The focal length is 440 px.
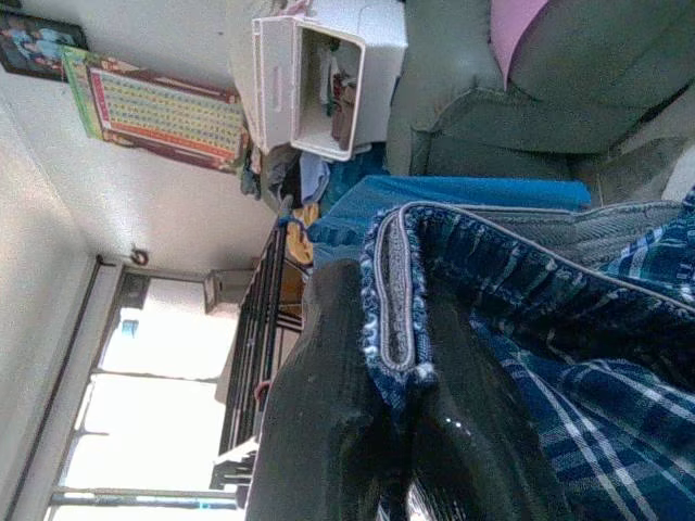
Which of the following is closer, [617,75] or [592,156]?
[617,75]

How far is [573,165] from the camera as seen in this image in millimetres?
1123

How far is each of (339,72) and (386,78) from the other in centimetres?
15.0

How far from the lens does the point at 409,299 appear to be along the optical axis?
6.8 centimetres

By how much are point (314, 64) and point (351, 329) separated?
1261mm

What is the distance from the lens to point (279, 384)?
6.3 cm

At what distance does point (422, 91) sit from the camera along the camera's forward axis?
914 mm

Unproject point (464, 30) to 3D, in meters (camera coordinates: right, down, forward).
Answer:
(0.229, -0.464, 0.883)

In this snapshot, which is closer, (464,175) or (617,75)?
(617,75)

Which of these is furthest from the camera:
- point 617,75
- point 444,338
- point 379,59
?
point 379,59

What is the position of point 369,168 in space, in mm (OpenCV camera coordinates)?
(51, -248, 1197)

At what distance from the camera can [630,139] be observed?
0.994m

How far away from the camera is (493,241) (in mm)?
91

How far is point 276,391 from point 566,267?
6.7cm

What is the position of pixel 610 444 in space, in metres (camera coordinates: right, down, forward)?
(0.047, 0.033, 0.078)

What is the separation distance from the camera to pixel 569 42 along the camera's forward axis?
2.396ft

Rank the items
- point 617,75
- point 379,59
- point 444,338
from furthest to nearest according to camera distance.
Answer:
point 379,59
point 617,75
point 444,338

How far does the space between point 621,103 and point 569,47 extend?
0.664 feet

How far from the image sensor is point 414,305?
0.220ft

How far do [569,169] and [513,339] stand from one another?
3.870ft

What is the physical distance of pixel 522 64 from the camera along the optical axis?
0.778m

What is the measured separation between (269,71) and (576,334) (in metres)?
1.103

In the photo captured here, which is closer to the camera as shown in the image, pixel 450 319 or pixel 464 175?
pixel 450 319
